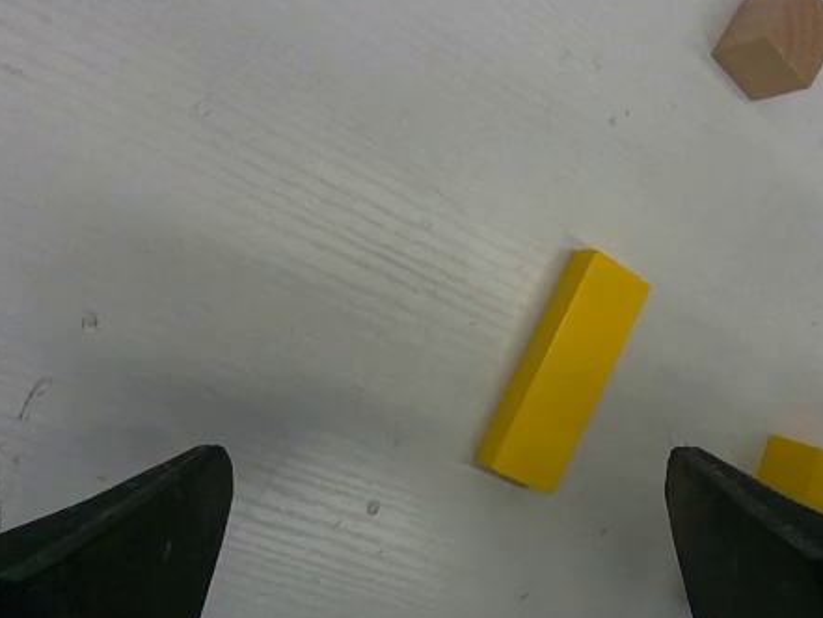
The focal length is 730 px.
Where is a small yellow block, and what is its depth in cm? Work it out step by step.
Location: (553, 391)
Endpoints: (512, 478), (614, 263)
Apparent size = sqrt((614 - 512)**2 + (478 - 263)**2) = 238 px
Actual size ~ 7.4 cm
Depth = focal length * actual size / apparent size = 730 * 7.4 / 238 = 22.7 cm
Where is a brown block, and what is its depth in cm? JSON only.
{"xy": [777, 41], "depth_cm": 22.6}
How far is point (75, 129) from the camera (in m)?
0.17
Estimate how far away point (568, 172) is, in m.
0.23
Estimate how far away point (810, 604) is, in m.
0.09
